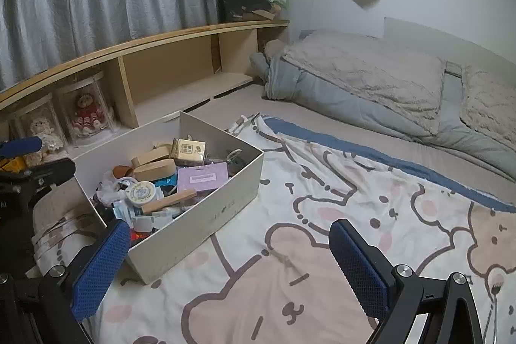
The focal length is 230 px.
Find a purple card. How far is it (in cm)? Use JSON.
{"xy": [209, 177], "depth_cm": 42.3}
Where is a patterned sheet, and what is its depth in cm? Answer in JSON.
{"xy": [261, 305], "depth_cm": 28.6}
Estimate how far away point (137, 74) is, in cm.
91.3
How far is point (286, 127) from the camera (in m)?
0.730
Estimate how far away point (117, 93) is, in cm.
69.8
